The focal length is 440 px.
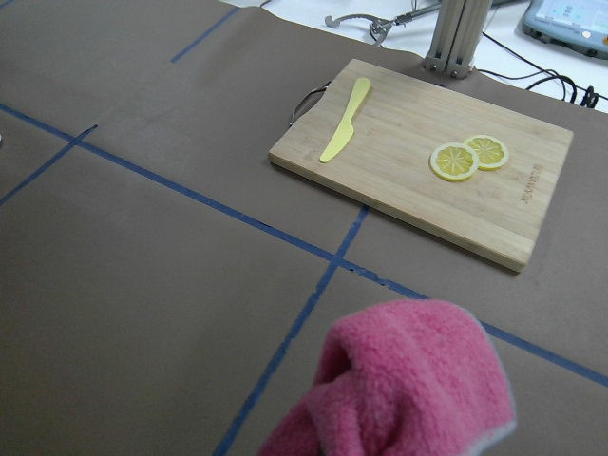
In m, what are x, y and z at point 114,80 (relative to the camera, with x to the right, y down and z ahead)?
(-0.297, -0.228, 0.685)

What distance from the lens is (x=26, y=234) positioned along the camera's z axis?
51.4 cm

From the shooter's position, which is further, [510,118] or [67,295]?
[510,118]

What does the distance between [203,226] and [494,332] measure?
33.5cm

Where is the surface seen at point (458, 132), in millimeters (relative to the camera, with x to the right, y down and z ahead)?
(203, -125, 582)

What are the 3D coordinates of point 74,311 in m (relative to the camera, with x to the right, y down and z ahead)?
(-0.240, 0.088, 0.457)

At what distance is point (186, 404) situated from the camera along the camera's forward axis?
15.80 inches

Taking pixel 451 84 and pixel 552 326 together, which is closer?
pixel 552 326

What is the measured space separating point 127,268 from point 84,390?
0.433ft

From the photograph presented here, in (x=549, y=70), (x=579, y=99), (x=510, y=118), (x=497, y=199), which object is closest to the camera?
(x=497, y=199)

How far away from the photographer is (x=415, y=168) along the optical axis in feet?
1.79

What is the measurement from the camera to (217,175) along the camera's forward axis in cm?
56.4

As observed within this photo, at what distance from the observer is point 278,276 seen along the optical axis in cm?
47.6

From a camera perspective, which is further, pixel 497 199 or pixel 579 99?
pixel 579 99

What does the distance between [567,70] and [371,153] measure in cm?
54.9

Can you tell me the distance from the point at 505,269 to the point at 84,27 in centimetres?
78.8

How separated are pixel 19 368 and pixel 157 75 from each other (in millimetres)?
462

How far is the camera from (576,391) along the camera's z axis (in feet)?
1.32

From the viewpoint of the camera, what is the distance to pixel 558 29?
89.3cm

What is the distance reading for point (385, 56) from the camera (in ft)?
2.32

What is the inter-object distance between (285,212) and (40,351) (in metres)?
0.29

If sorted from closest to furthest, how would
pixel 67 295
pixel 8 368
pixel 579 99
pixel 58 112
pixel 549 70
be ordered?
pixel 8 368 → pixel 67 295 → pixel 58 112 → pixel 579 99 → pixel 549 70

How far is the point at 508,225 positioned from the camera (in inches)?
19.39
